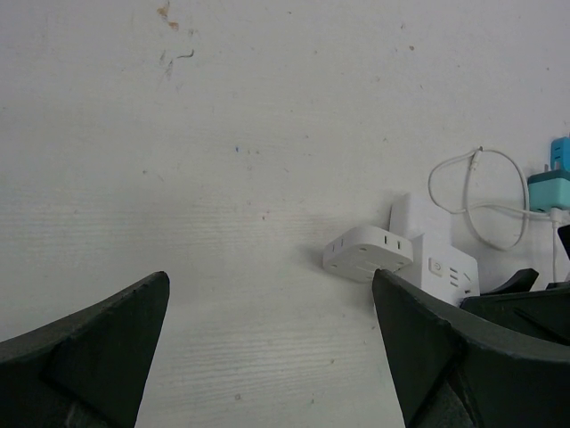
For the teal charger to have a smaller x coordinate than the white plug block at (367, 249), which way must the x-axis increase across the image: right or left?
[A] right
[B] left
B
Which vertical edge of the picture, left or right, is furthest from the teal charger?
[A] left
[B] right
A
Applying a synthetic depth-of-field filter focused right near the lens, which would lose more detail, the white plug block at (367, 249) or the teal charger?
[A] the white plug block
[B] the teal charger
B
